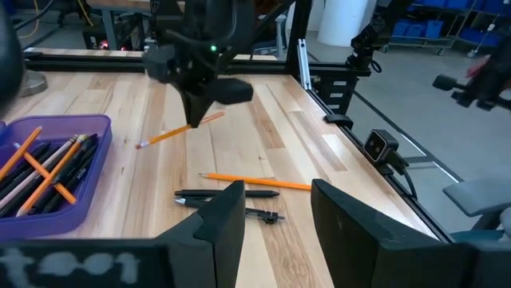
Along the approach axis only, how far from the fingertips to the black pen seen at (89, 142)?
about 28.4cm

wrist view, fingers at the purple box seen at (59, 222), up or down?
down

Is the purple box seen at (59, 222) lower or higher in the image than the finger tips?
lower

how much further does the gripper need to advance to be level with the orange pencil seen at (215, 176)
about 25.6cm

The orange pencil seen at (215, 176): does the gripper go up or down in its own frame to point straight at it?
down

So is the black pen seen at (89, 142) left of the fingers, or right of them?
left

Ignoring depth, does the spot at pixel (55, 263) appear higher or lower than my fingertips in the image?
lower

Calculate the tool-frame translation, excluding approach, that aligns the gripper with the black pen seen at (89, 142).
left: 27.4cm, down: 7.6cm

